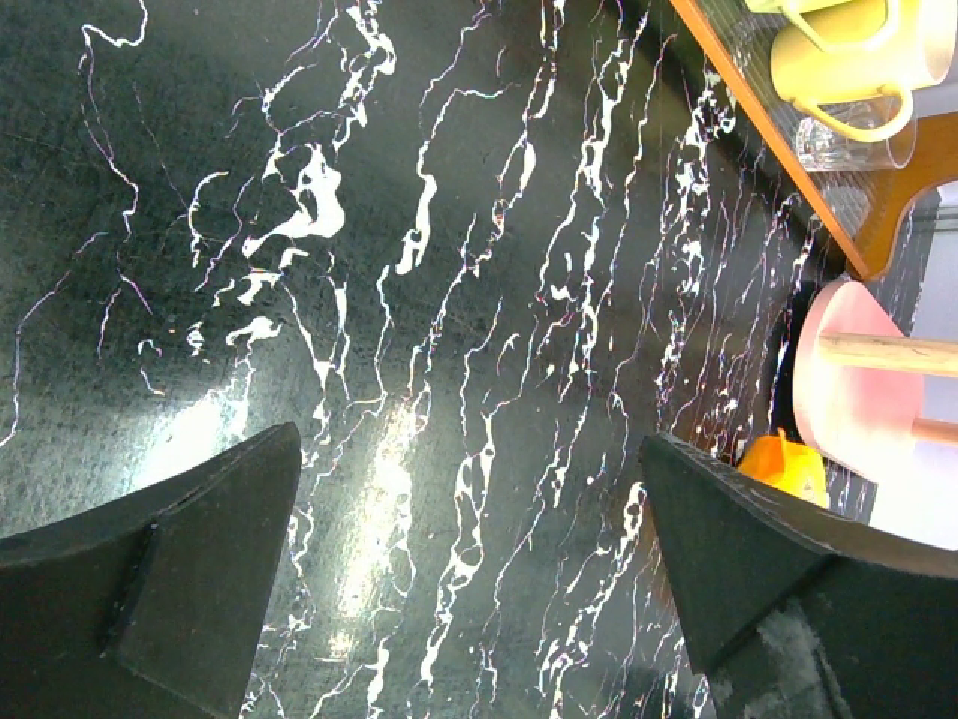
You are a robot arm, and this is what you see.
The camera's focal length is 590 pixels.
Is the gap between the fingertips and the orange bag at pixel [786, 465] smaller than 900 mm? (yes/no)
Yes.

